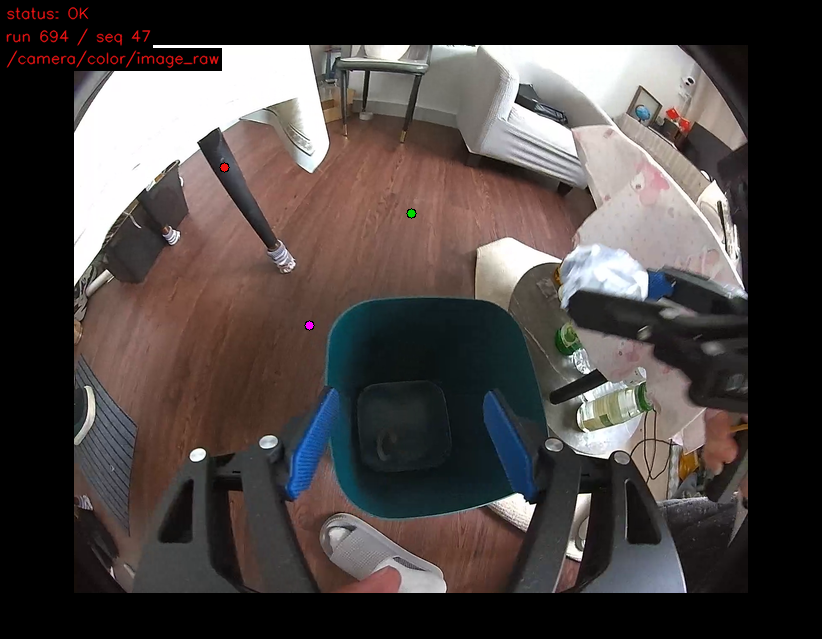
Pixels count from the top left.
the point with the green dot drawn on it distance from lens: 30.6 inches
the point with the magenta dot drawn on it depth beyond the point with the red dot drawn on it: 10.5 inches
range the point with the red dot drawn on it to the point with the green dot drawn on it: 23.2 inches
